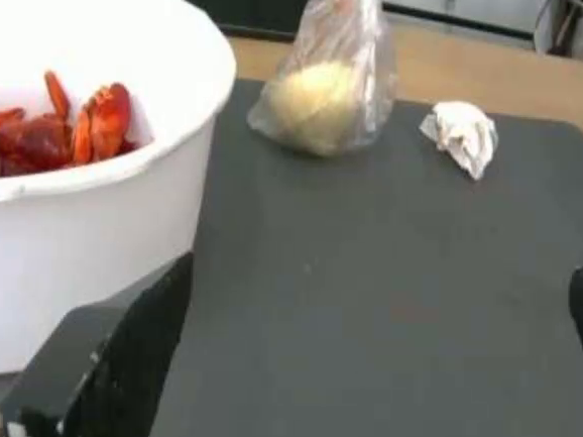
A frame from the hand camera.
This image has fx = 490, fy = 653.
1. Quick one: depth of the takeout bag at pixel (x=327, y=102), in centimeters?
38.1 centimeters
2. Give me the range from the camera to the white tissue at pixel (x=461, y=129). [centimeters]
44.0 centimeters
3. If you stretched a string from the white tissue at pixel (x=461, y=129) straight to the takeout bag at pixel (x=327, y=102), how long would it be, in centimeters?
13.3 centimeters
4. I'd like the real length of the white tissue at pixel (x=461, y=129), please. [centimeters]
6.7 centimeters
